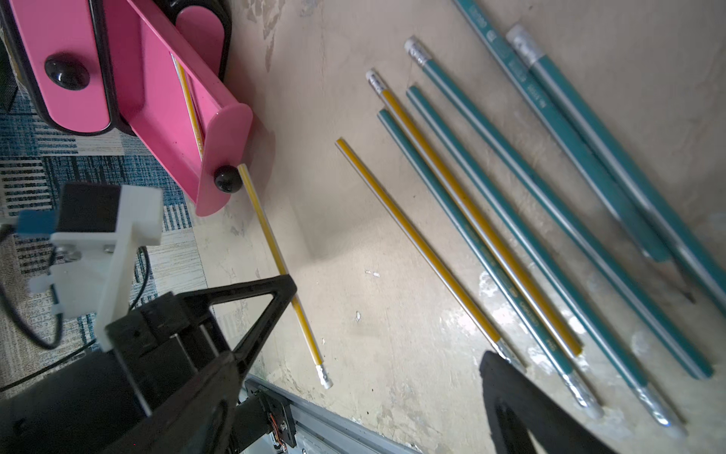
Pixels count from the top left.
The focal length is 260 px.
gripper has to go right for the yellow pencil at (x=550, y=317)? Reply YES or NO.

YES

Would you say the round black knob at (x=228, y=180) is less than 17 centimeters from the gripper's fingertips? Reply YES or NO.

NO

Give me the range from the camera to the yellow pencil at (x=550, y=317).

It's roughly 12.5 centimeters from the lens.

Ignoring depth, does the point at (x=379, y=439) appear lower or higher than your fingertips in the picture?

In the picture, the point at (x=379, y=439) appears lower than the fingertips.

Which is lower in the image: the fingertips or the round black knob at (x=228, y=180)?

The fingertips are lower in the image.

